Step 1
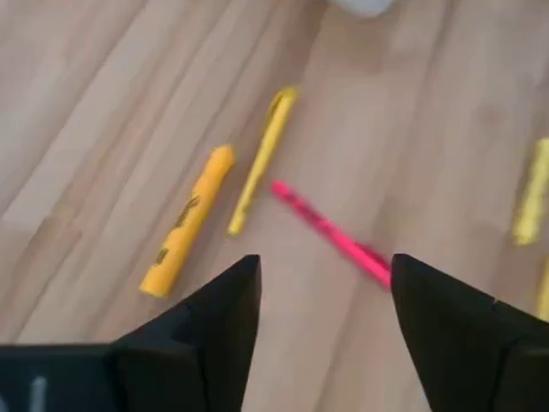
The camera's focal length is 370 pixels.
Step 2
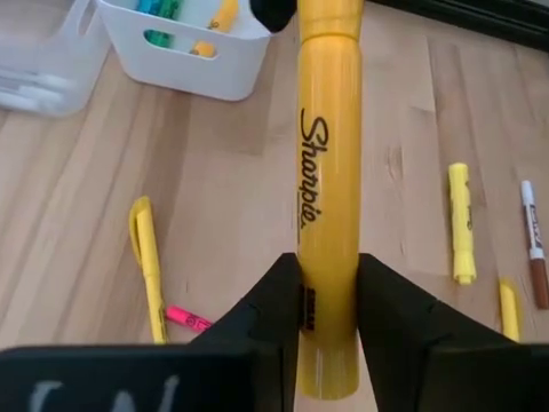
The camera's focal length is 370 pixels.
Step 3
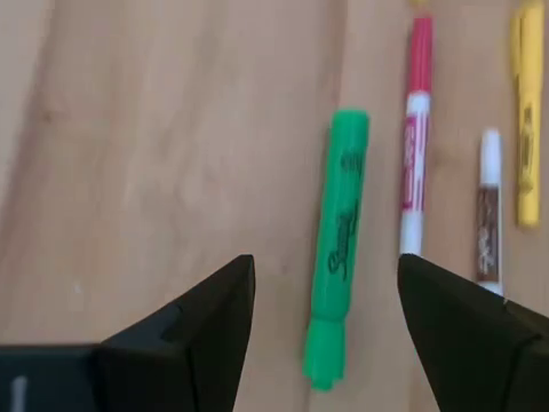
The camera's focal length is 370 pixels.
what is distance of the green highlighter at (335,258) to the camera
Approximately 154 mm
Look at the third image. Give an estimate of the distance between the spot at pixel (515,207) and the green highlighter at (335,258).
Approximately 110 mm
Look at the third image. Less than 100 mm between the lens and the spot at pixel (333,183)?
No
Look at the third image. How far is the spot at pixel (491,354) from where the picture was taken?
Approximately 62 mm
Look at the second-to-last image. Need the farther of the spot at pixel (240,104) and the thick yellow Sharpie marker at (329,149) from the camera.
The spot at pixel (240,104)
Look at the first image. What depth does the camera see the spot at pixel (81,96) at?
Approximately 285 mm
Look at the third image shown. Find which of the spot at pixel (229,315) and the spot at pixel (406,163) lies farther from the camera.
The spot at pixel (406,163)
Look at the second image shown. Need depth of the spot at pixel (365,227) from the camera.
Approximately 325 mm
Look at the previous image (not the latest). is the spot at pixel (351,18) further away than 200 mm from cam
No
